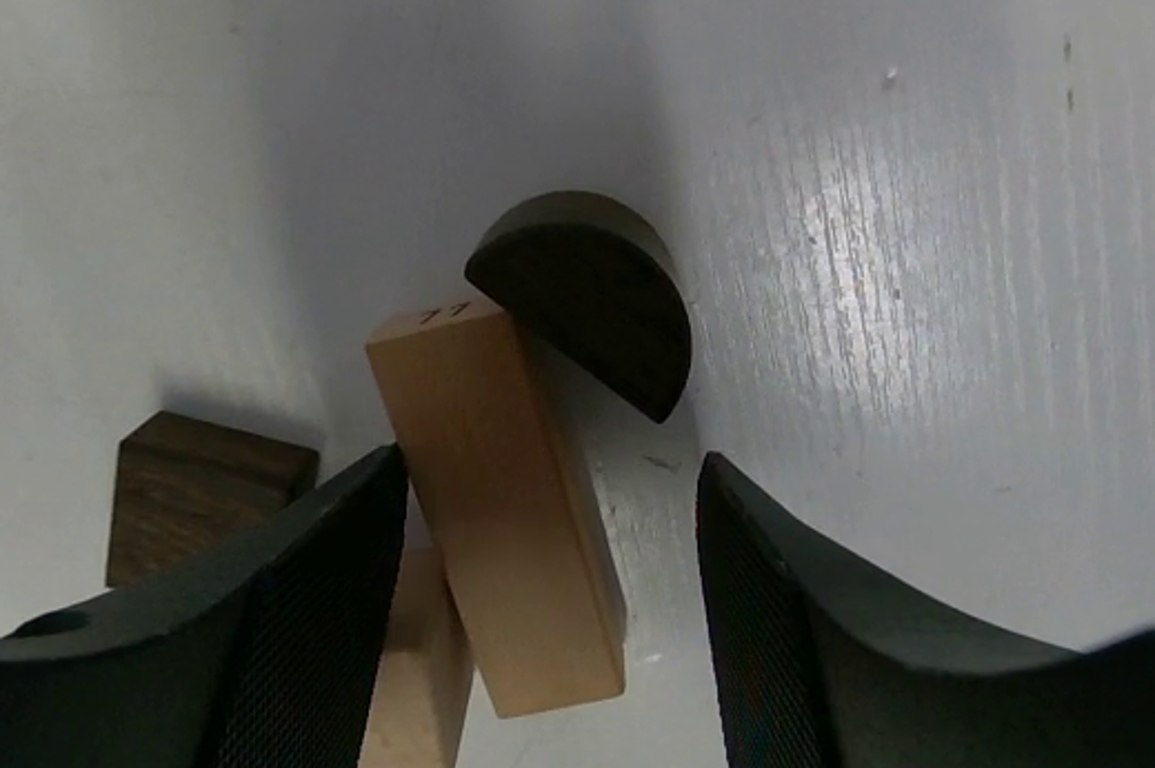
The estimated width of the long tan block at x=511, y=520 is 2.5 centimetres.
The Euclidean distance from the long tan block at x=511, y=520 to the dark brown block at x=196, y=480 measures 5.4 centimetres.
